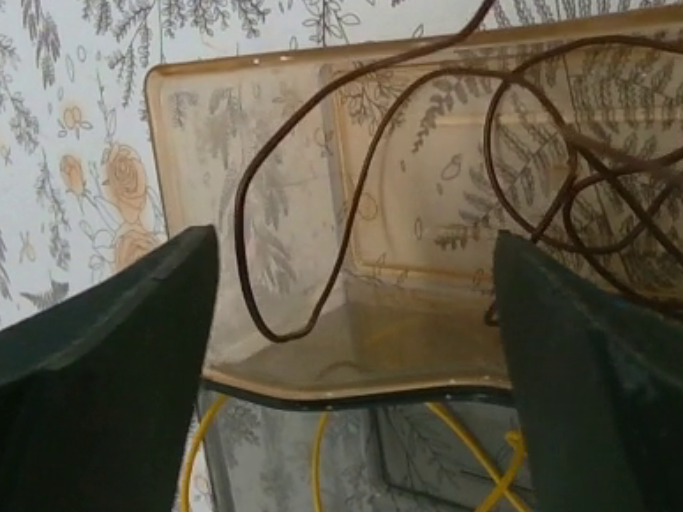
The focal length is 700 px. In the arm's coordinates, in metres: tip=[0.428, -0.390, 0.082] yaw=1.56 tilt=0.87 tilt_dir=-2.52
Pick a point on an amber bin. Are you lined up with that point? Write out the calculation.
Amber bin: at (401, 331)
Going straight down, the gripper lands at: (477, 189)
Gap right in the picture ≈ -0.015 m
Gap up in the picture ≈ -0.042 m
Picture right, in the arm's axes = (cos(yaw), sin(yaw)) = (cos(1.56), sin(1.56)) = (0.011, 1.000)
Picture up, in the arm's axes = (-sin(yaw), cos(yaw)) = (-1.000, 0.011)
Move = gap right · picture right + gap up · picture up = -0.015 · (0.011, 1.000) + (-0.042) · (-1.000, 0.011) = (0.042, -0.015) m
Target = tip + move = (0.428, -0.390) + (0.042, -0.015) = (0.470, -0.405) m
Distance to move = √(0.042² + (-0.015)²) = 0.045 m
Lined up (within 0.02 m)? 0.045 ≥ 0.02, so no
